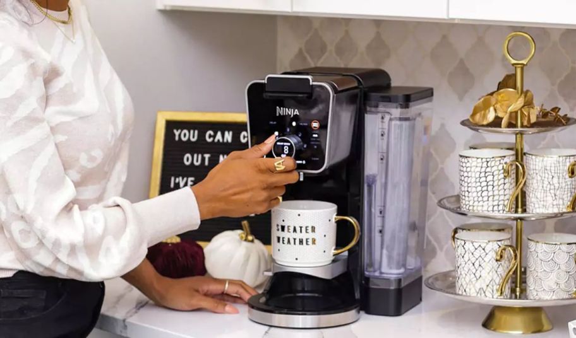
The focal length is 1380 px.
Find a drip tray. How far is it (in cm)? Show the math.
Location: (301, 311)
Opposite edges: (248, 308), (359, 312)
Span in the image = sqrt((359 - 248)^2 + (312 - 308)^2) = 111 px
Actual span ≈ 15.7 cm
Distance = focal length * actual span / span in the image = 1380 * 15.7 / 111 = 195.2 cm
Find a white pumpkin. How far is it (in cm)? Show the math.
Location: (237, 256)
Opposite edges: (204, 248), (270, 266)
Span in the image = sqrt((270 - 204)^2 + (266 - 248)^2) = 68 px
Actual span ≈ 10.5 cm
Distance = focal length * actual span / span in the image = 1380 * 10.5 / 68 = 213.1 cm
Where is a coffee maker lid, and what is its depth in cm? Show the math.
Location: (343, 72)
Opposite edges: (283, 73), (390, 79)
Span in the image = sqrt((390 - 283)^2 + (79 - 73)^2) = 107 px
Actual span ≈ 15.7 cm
Distance = focal length * actual span / span in the image = 1380 * 15.7 / 107 = 202.5 cm
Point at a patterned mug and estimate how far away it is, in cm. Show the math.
Location: (484, 263)
Opposite edges: (482, 231), (487, 297)
Span in the image = sqrt((487 - 482)^2 + (297 - 231)^2) = 66 px
Actual span ≈ 9.2 cm
Distance = focal length * actual span / span in the image = 1380 * 9.2 / 66 = 192.4 cm
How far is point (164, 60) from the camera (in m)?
2.309
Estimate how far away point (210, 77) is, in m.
2.400
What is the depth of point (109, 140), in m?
1.865
